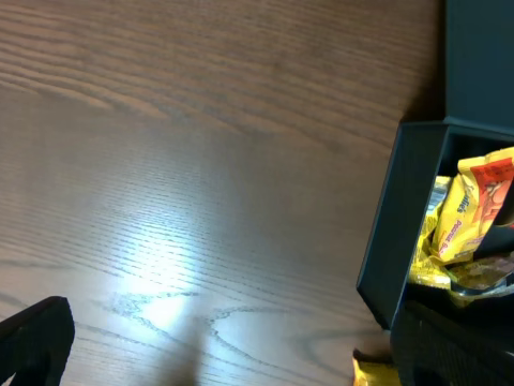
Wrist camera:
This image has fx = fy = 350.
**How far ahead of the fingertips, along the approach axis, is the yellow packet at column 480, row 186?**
I'd say 198 mm.

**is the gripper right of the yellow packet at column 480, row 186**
no

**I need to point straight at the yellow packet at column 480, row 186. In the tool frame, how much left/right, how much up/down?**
You'd move 216 mm to the right and 52 mm down.

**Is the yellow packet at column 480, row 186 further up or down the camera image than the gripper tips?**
In the camera image, the yellow packet at column 480, row 186 appears further up.

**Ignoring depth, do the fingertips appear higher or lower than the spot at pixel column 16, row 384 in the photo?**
The fingertips are higher in the photo.

